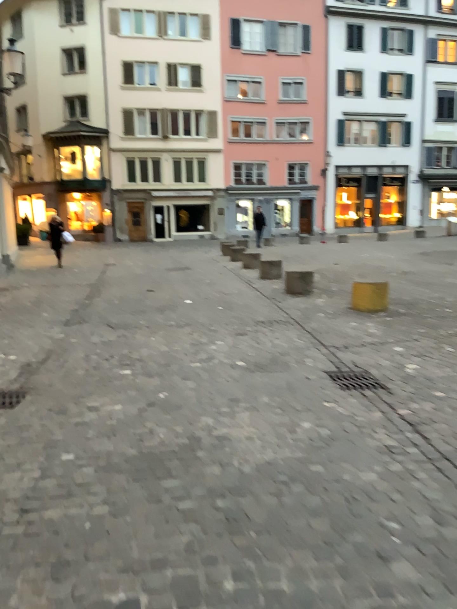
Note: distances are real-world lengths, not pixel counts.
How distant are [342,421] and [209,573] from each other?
1.76m

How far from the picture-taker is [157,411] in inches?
143

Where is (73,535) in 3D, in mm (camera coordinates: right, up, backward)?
(-663, -1025, -2189)

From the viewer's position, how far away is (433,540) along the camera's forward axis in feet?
6.90

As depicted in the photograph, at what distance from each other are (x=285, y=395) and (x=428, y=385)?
1.20 meters

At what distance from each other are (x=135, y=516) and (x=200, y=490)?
13.9 inches

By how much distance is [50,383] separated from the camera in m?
4.47

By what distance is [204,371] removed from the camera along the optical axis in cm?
461

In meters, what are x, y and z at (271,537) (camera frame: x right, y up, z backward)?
(0.18, -1.00, -2.11)

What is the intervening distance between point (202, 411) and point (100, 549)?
1.58 metres

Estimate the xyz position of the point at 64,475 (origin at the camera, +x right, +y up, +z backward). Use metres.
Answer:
(-0.88, -0.96, -2.73)

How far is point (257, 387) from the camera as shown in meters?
4.14

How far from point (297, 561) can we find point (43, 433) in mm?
2040

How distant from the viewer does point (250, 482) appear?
257cm

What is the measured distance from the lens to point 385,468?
274 cm

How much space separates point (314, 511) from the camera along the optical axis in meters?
2.31

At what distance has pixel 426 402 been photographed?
3773 mm
